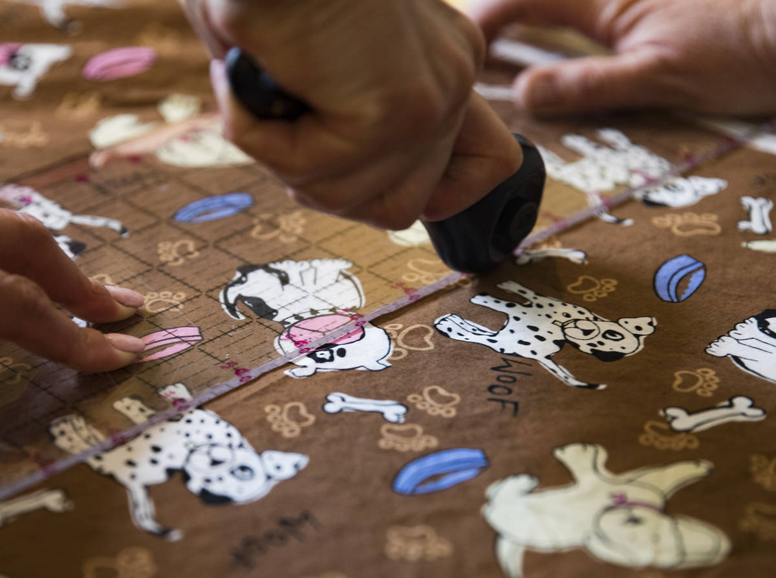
how wide would u say the rotary cutter is
A: 53 mm
B: 37 mm
A: 53 mm

Looking at this photo, what's the depth of the rotary cutter?
A: 957 mm
B: 453 mm
C: 2020 mm
B: 453 mm

